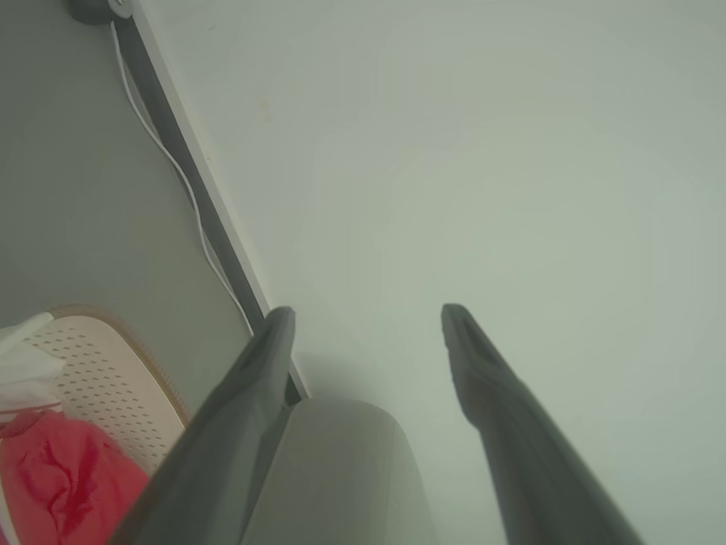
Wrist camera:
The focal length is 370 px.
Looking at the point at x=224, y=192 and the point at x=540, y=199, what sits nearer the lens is the point at x=540, y=199.
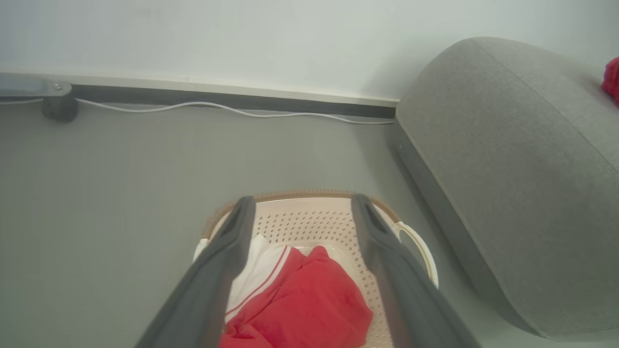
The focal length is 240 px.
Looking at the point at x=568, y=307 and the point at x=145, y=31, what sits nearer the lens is the point at x=568, y=307.
